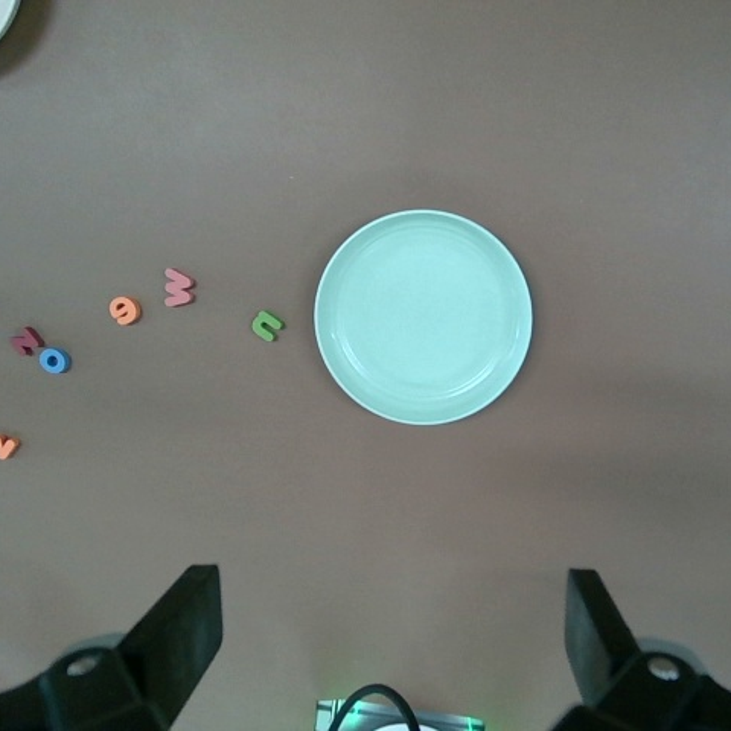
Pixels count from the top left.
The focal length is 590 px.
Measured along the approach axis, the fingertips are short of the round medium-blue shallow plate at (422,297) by 0.40 m.
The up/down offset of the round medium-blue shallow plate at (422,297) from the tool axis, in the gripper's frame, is 0.08 m up.
